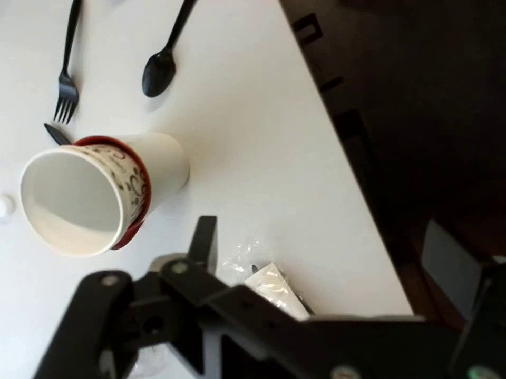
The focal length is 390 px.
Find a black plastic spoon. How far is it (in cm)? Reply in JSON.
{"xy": [159, 69], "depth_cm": 39.1}
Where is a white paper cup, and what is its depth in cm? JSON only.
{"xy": [96, 185], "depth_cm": 33.5}
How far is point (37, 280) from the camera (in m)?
0.52
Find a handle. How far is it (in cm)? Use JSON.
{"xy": [68, 41], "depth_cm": 41.1}
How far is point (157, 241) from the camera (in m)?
0.46
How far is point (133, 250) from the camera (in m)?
0.47
